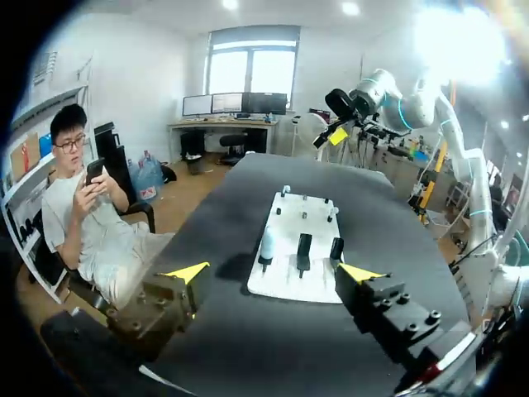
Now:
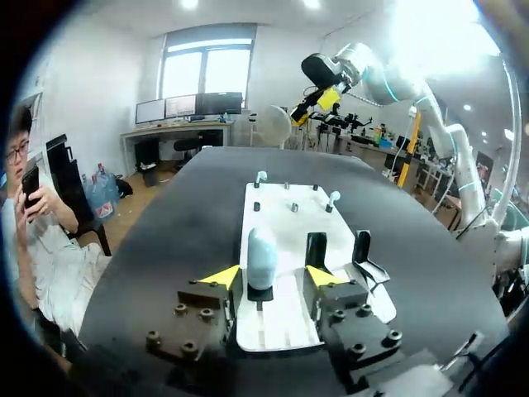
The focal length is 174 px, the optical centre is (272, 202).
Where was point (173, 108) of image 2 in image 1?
[219, 104]
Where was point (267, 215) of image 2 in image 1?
[284, 218]
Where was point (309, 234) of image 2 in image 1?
[301, 234]
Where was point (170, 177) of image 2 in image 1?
[214, 169]
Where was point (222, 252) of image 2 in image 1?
[249, 241]
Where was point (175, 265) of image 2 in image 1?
[220, 242]
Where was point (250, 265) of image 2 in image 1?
[262, 246]
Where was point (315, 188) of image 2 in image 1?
[326, 202]
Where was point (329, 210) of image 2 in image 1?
[329, 220]
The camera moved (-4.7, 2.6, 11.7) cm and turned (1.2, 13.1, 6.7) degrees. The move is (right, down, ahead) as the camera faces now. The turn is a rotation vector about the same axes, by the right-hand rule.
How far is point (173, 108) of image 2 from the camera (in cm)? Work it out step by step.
Same point in image 1: (219, 104)
Lens distortion: too large to triangulate
Estimated depth ≈ 188.6 cm
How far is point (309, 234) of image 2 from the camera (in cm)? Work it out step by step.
Same point in image 1: (301, 234)
Lens distortion: small
With the camera's turn undone = (301, 234) rotated by (-1.2, -13.1, -6.7) degrees = (265, 236)
Parallax in x = 265 - 309 = -44 px
Pixels from centre = 265 - 272 = -7 px
Depth = (focal length × move right - pixels from centre × move ahead) / parallax = (174 × (-4.7) - (-7) × 11.7) / (-44) = (-817.8 - (-81.9)) / (-44) = -735.9 / (-44) = 16.7 cm
